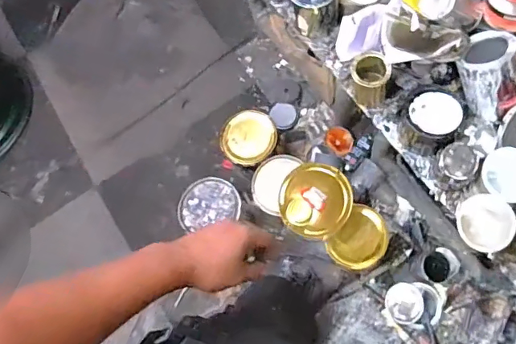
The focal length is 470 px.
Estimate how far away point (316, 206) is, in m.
1.038
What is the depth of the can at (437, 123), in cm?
86.7
